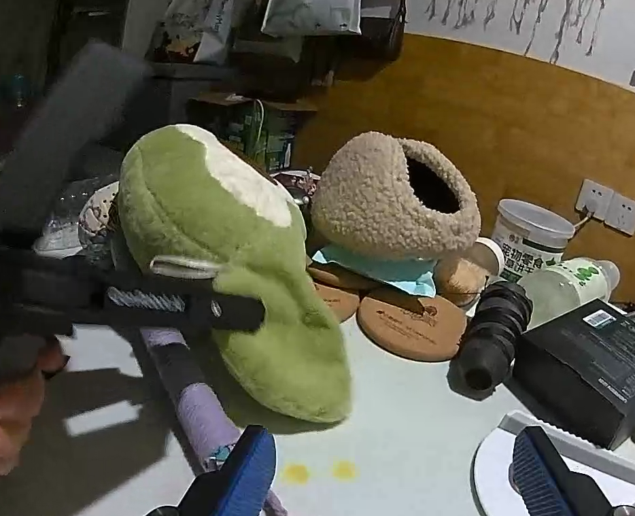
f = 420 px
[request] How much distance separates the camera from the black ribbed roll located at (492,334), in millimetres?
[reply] 279 millimetres
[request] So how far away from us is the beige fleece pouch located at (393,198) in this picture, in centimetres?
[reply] 32.8 centimetres
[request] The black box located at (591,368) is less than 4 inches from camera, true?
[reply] no
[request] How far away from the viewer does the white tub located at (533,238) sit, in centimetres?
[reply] 38.3 centimetres
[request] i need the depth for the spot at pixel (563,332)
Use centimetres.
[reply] 26.5 centimetres
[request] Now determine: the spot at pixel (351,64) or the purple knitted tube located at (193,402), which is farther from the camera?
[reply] the spot at pixel (351,64)
